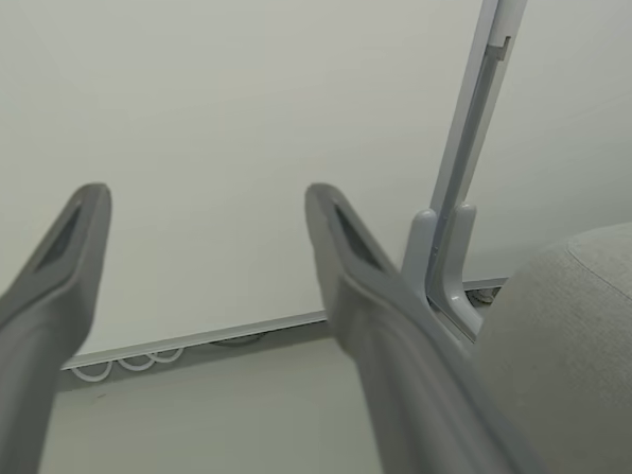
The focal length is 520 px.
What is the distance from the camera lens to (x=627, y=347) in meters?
0.51

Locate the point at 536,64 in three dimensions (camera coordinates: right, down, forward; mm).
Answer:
(314, -251, 785)

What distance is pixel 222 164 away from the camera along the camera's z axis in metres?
0.62

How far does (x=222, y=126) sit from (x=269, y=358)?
410 mm

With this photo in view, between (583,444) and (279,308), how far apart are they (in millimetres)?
396

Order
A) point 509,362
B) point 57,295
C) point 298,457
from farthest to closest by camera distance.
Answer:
1. point 298,457
2. point 509,362
3. point 57,295

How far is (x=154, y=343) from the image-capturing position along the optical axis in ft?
2.36

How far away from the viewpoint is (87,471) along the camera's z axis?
63.4cm

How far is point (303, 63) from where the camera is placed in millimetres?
605

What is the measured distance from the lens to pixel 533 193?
93.5 centimetres

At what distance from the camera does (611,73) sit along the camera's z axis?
34.10 inches

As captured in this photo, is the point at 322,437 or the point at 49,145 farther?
the point at 322,437

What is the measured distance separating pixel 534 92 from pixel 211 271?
544 mm

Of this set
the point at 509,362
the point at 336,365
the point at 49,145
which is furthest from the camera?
the point at 336,365

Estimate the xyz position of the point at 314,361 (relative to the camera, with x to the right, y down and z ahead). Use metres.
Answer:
(-0.007, 0.193, 0.867)

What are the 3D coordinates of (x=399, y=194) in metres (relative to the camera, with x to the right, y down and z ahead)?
(0.117, -0.064, 0.787)

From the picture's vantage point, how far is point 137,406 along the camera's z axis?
28.62 inches

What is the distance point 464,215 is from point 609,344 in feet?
1.24

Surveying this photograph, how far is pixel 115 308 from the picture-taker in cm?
65.9

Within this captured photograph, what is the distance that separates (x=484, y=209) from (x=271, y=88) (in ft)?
1.49

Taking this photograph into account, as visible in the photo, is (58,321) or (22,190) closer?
(58,321)

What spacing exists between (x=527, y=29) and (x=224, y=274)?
21.19 inches

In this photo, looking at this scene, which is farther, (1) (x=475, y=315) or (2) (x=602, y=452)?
(1) (x=475, y=315)
